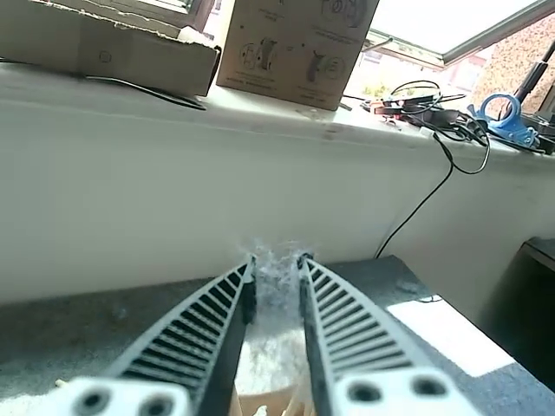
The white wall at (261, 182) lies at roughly 54.3 cm from the camera.
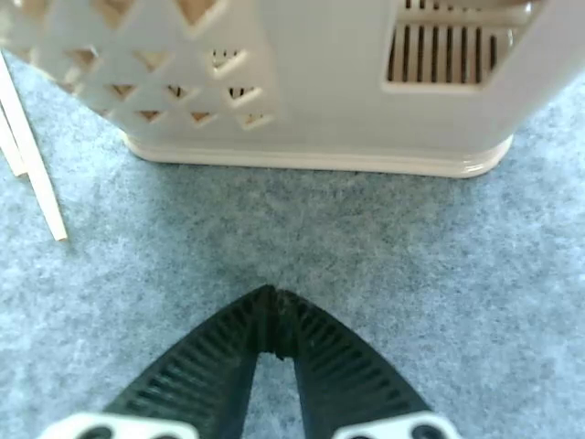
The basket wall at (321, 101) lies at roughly 10.4 cm from the camera.
